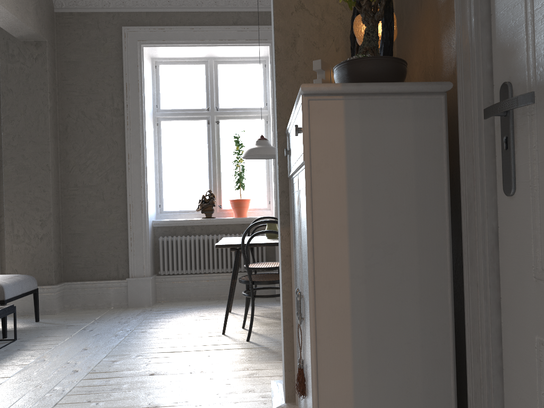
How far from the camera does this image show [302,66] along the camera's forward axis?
5.72 ft

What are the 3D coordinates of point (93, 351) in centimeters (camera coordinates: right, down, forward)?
(-145, 107, 342)

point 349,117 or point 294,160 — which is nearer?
point 349,117

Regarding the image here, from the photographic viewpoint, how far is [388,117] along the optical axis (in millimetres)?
1105

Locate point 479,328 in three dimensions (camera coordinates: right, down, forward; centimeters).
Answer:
(41, 27, 103)

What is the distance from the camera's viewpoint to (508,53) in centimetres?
94

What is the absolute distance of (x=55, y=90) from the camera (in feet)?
16.2

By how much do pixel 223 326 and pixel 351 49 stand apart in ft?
8.90

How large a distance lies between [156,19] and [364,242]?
186 inches

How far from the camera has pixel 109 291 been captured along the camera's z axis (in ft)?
16.3

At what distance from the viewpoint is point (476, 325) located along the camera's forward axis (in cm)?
105

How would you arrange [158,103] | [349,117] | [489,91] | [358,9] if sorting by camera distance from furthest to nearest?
1. [158,103]
2. [358,9]
3. [349,117]
4. [489,91]

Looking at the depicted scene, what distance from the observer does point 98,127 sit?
4.99 meters

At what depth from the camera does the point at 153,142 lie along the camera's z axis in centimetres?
535

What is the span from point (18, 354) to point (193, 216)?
93.1 inches

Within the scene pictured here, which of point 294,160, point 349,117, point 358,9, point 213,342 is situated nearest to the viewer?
point 349,117

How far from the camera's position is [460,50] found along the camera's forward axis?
1.09 m

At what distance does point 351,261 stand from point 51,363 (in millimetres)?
2910

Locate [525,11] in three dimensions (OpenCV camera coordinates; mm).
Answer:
(437, -360, 881)

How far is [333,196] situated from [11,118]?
4748 mm

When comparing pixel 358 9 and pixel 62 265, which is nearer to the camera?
pixel 358 9

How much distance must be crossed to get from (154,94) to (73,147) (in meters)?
1.07

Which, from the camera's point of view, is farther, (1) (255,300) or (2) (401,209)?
(1) (255,300)
